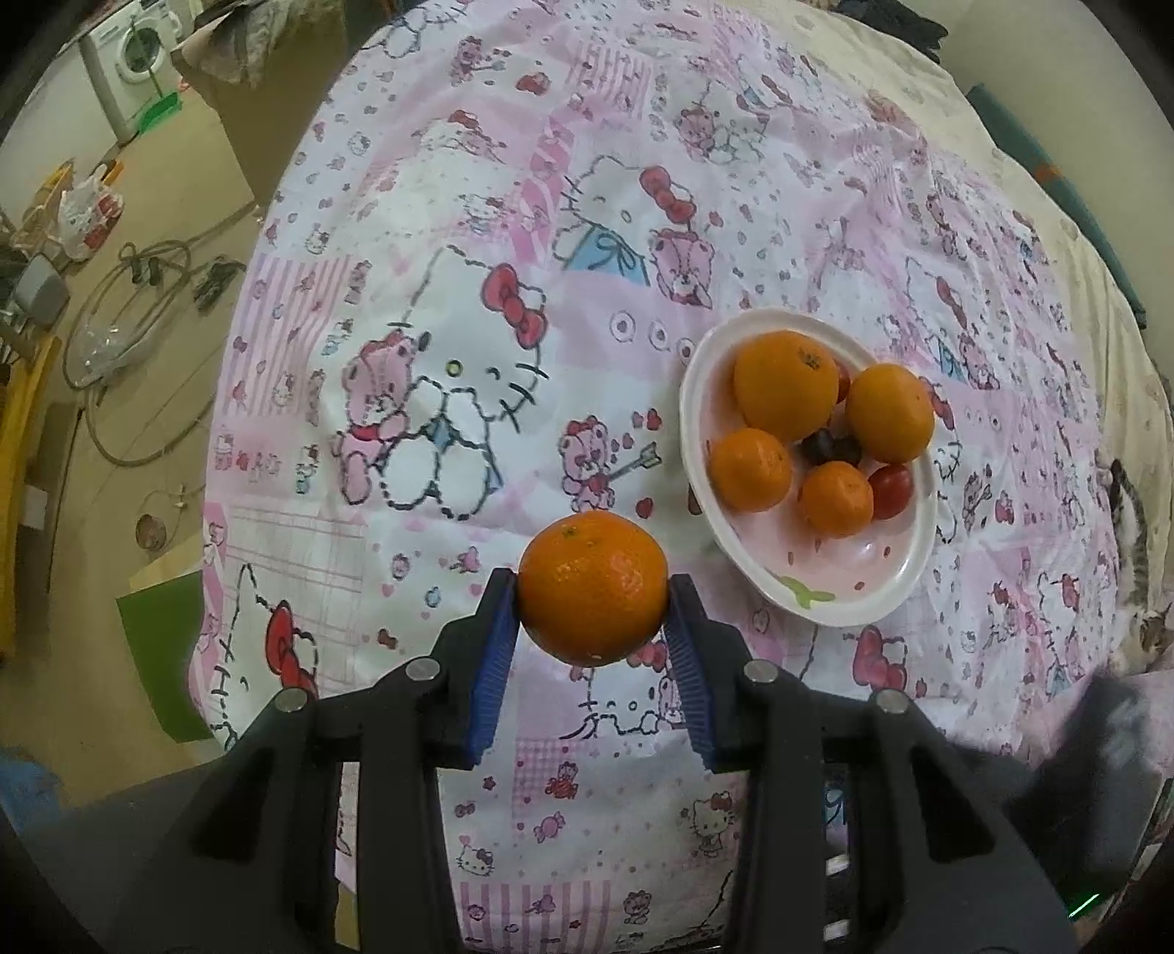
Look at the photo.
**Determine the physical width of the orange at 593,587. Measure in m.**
I'd estimate 0.039 m.

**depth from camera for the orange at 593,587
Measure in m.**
That's 0.105 m.

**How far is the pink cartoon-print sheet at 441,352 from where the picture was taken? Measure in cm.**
Close to 20.1 cm.

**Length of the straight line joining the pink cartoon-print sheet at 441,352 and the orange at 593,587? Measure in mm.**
I get 146 mm.

